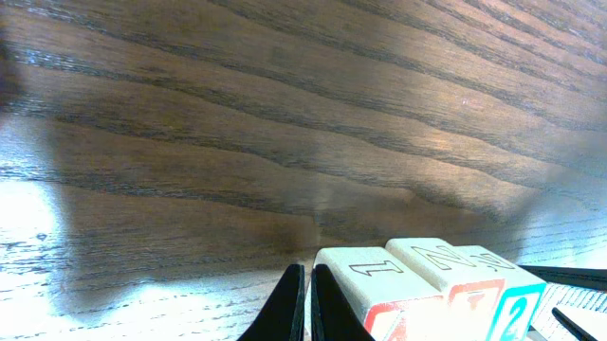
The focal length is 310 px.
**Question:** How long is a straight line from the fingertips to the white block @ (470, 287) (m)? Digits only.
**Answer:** 0.056

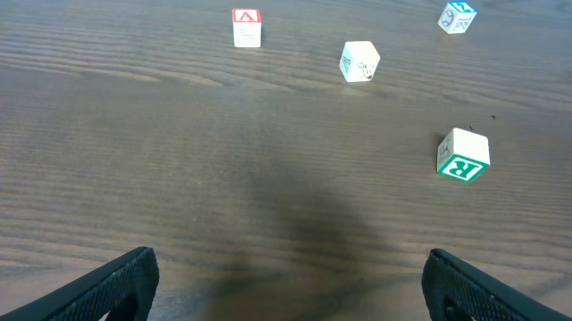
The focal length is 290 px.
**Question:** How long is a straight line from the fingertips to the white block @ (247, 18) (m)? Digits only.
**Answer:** 0.290

